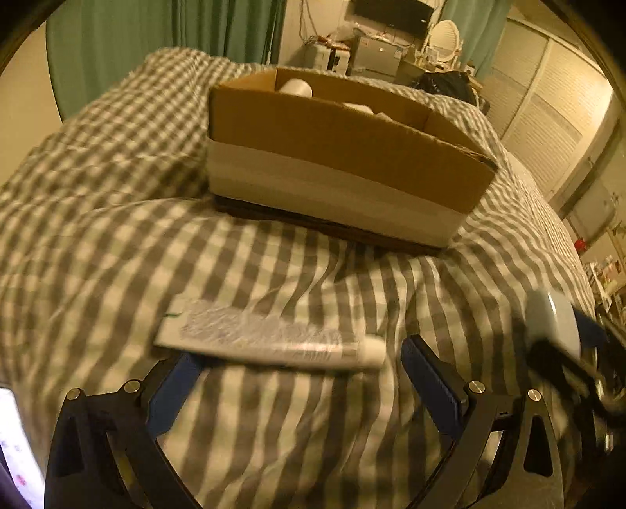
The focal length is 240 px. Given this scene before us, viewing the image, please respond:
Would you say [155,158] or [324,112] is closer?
[324,112]

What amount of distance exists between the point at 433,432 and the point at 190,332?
0.446ft

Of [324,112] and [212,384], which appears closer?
[212,384]

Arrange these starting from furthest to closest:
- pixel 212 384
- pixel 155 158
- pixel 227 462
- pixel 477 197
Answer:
1. pixel 155 158
2. pixel 477 197
3. pixel 212 384
4. pixel 227 462

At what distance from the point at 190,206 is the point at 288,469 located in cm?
17.6

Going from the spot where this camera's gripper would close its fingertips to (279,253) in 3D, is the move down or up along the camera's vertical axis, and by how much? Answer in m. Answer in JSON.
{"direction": "up", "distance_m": 0.045}

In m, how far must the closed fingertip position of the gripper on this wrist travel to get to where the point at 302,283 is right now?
0.035

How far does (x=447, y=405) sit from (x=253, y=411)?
0.261 ft

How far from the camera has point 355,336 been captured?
0.129 m

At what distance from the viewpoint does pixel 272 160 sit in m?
0.150

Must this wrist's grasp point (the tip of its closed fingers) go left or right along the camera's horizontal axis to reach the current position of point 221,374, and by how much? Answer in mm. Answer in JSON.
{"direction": "left", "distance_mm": 37}

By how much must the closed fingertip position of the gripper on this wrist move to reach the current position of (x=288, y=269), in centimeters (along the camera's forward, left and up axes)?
(2.9, 1.0, 3.4)

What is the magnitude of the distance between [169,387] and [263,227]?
12.6 centimetres

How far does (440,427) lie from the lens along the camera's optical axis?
64 millimetres

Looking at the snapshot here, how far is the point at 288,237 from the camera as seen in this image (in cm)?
17.5

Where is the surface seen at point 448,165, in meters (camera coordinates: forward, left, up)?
(0.130, -0.097, 0.069)

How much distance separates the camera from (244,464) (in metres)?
0.075

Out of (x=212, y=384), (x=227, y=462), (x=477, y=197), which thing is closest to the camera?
(x=227, y=462)

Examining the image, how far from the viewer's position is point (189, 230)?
134mm

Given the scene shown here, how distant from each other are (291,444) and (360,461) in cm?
3.7

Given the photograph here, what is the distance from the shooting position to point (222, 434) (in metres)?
0.078

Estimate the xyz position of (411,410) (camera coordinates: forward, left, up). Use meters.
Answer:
(0.109, -0.061, -0.081)

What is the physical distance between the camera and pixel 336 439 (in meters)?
0.100

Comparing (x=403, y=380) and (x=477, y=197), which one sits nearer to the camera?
(x=403, y=380)

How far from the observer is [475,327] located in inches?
4.57

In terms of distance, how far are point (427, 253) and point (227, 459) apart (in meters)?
0.208

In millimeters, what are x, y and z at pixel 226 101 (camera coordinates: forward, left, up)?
(120, 49, 105)
